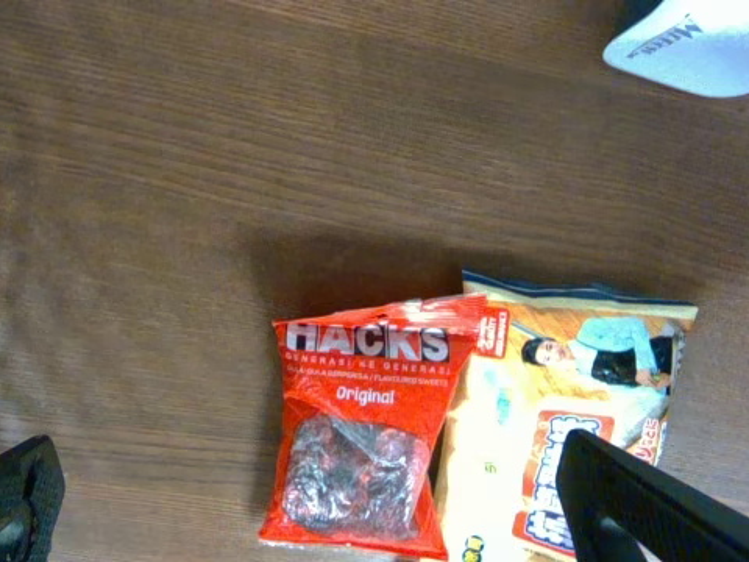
fingertip line-up move for the white barcode scanner seen at 715,47: right by 8 inches; up by 3 inches
fingertip distance (the red snack bag seen at 372,359): 7 inches
the white barcode scanner seen at 715,47 approach depth from the gripper tips: 8 inches
